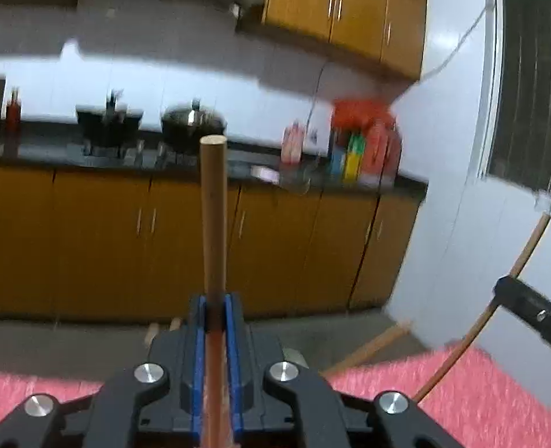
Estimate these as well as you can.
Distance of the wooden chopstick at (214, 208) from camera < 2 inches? No
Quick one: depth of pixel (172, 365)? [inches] 3.1
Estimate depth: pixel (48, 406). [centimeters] 5.3
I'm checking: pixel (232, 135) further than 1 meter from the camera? Yes
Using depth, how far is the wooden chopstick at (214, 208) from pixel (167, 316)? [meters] 1.575
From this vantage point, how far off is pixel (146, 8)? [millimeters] 1522
